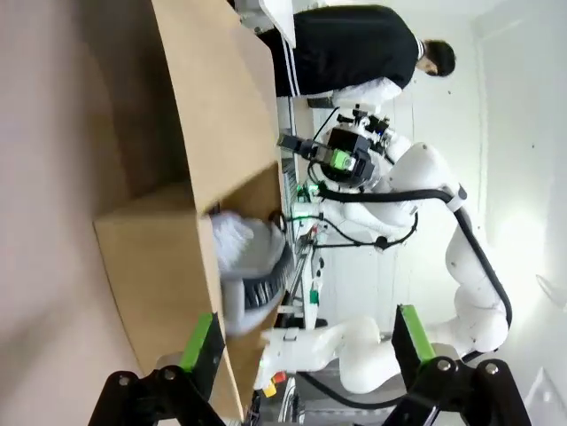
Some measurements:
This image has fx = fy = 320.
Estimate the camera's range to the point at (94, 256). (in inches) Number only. 7.8
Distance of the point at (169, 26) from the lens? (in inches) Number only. 6.5
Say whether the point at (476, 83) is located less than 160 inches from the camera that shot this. Yep
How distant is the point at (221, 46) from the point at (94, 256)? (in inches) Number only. 8.3
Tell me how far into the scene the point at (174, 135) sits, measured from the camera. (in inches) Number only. 12.4
